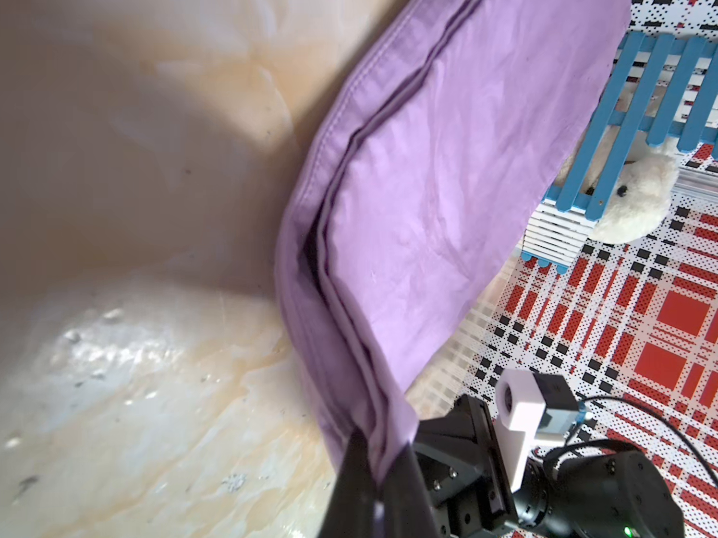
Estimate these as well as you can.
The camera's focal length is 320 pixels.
camera to the surface at (x=456, y=15) distance pls
(in centimetres) Use a full sentence.

Judging by eye, the surface at (x=456, y=15) is 11.9 centimetres from the camera.

At what distance from the camera does the surface at (x=492, y=340) appear? (in centimetres) Use a full sentence.

Relative to the camera, the surface at (x=492, y=340) sits at a depth of 79.6 centimetres.

From this vantage point, how far off is the surface at (x=401, y=78)? (in centimetres) Use a full sentence.

Relative to the camera, the surface at (x=401, y=78) sits at a depth of 11.0 centimetres.

does the surface at (x=566, y=498) sit further than 10 centimetres away from the lens
Reply YES or NO.

YES.

Distance of the surface at (x=84, y=487) from camera < 5.2 centimetres? Reply YES or NO.

NO.

closest to cam between the surface at (x=250, y=495) and the surface at (x=157, y=144)? Use a full sentence.

Of the surface at (x=250, y=495) and the surface at (x=157, y=144), nearest the camera position is the surface at (x=157, y=144).

